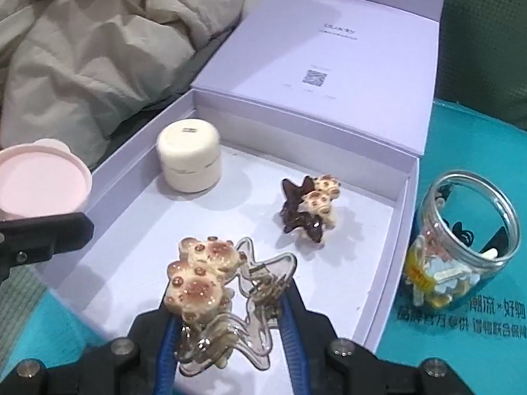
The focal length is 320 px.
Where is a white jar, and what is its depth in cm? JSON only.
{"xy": [188, 144], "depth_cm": 25.2}
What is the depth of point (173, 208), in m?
0.273
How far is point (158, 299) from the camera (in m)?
0.221
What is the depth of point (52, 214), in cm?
13.1
